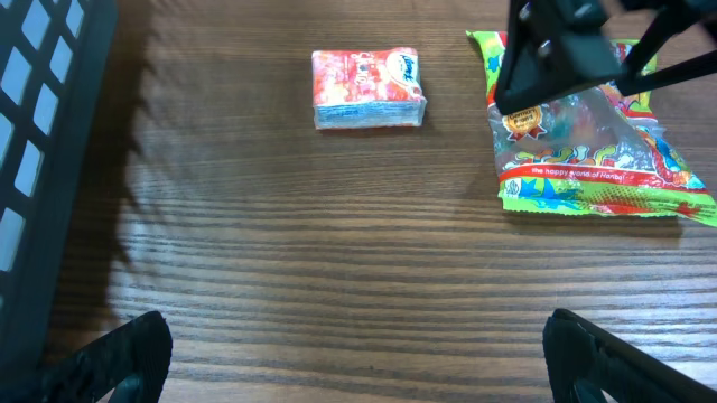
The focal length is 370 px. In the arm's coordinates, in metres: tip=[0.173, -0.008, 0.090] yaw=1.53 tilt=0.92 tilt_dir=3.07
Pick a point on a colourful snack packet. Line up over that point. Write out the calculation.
Colourful snack packet: at (366, 82)
Going straight down, the gripper lands at: (349, 356)
Offset right in the image: about 0.006 m
Offset up in the image: about 0.164 m
Image right, in the arm's axes = (cos(yaw), sin(yaw)) = (cos(1.53), sin(1.53)) = (0.041, 0.999)
Image up, in the arm's axes = (-sin(yaw), cos(yaw)) = (-0.999, 0.041)
Move = offset right * image right + offset up * image up = 0.006 * (0.041, 0.999) + 0.164 * (-0.999, 0.041) = (-0.164, 0.013) m
New position = tip + move = (0.173, -0.008) + (-0.164, 0.013) = (0.009, 0.005) m
Length of the move = sqrt((-0.164)^2 + 0.013^2) = 0.165 m
Lined up already (within 0.02 m)? 0.165 >= 0.02, so no
